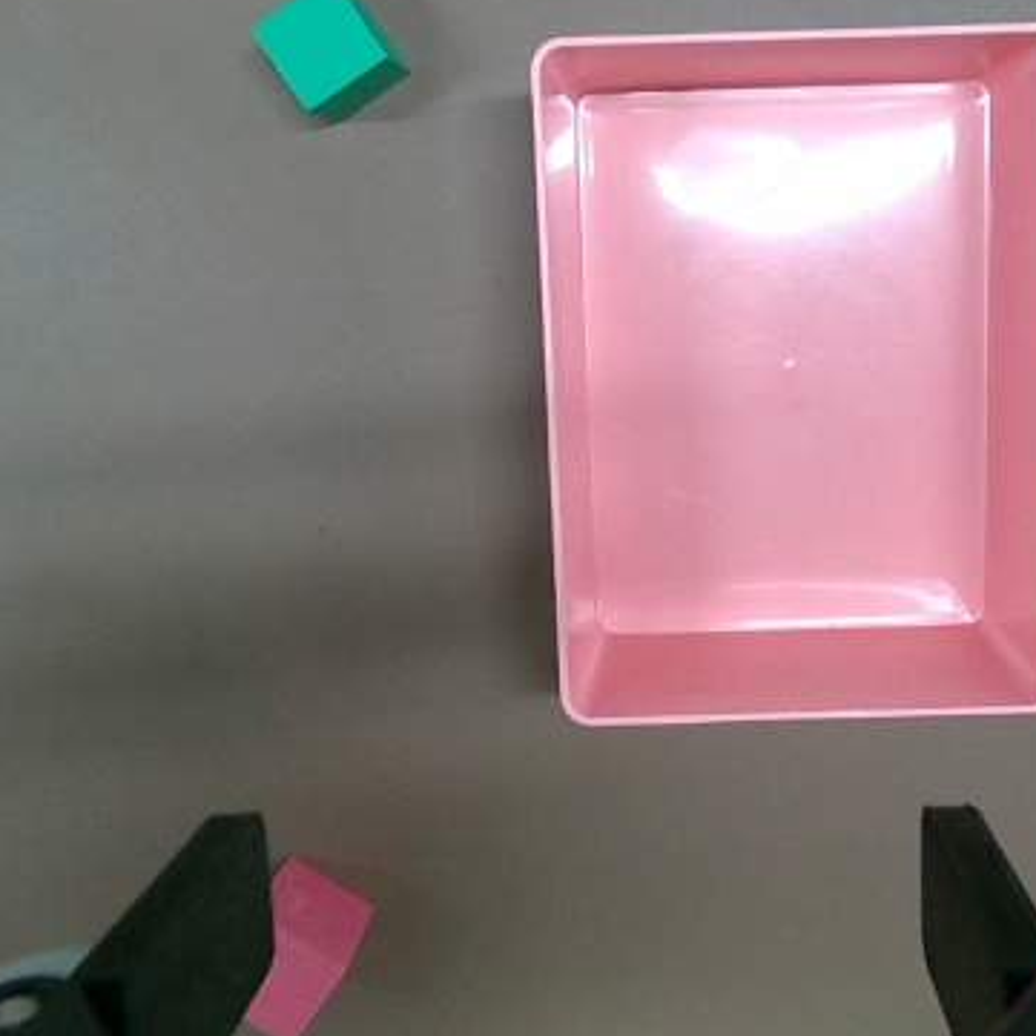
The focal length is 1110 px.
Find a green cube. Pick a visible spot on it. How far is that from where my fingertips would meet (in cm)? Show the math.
Where the fingertips would meet: at (596, 825), depth ≈ 16.4 cm
Green cube: at (322, 41), depth ≈ 53.9 cm
Forward = object depth − fingertip depth = 53.9 − 16.4 = 37.5 cm
Right of the fingertips ≈ -15.8 cm
Down from the fingertips ≈ -24.4 cm
Straight-line distance = √(forward² + right² + down²) = √(37.5² + (-15.8)² + (-24.4)²) = 47.4 cm
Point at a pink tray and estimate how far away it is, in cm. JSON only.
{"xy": [807, 231], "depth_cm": 60.0}
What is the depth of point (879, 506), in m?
0.623
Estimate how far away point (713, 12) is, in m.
0.582
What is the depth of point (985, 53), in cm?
53.5
